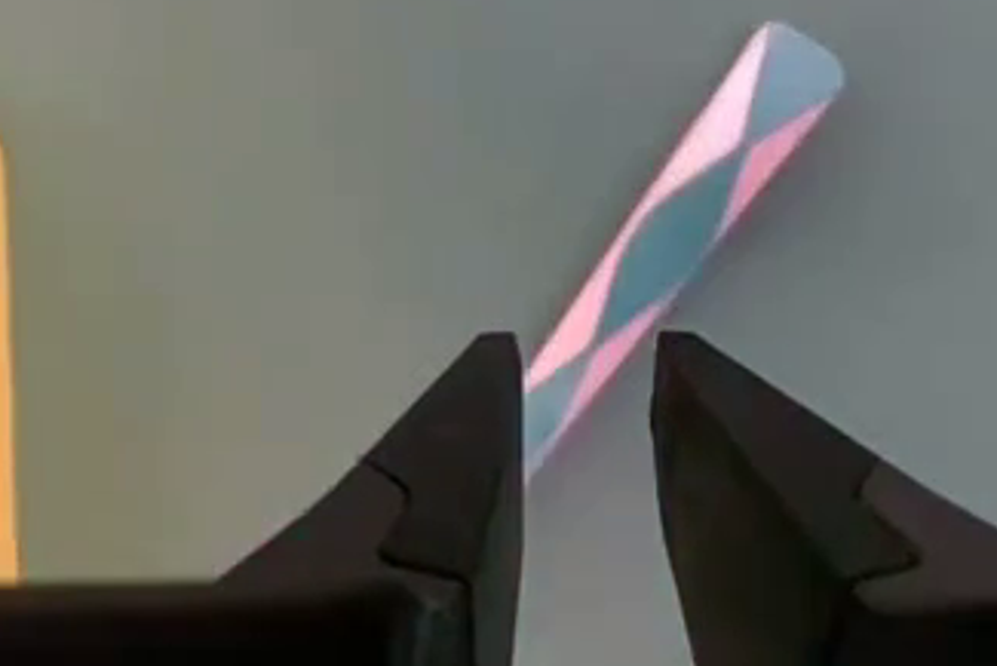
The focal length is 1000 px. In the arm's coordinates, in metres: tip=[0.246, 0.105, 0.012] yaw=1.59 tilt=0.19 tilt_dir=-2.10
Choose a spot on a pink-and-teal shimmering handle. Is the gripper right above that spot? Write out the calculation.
Pink-and-teal shimmering handle: at (707, 194)
Where the gripper would land: (608, 316)
Offset right in the picture ≈ 0.011 m
Offset up in the picture ≈ 0.016 m
Picture right, in the arm's axes = (cos(yaw), sin(yaw)) = (cos(1.59), sin(1.59)) = (-0.019, 1.000)
Picture up, in the arm's axes = (-sin(yaw), cos(yaw)) = (-1.000, -0.019)
Move = offset right × picture right + offset up × picture up = 0.011 × (-0.019, 1.000) + 0.016 × (-1.000, -0.019) = (-0.016, 0.011) m
New position = tip + move = (0.246, 0.105) + (-0.016, 0.011) = (0.230, 0.116) m
Length of the move = √((-0.016)² + 0.011²) = 0.019 m
Lined up (within 0.02 m)? 0.019 < 0.02, so yes
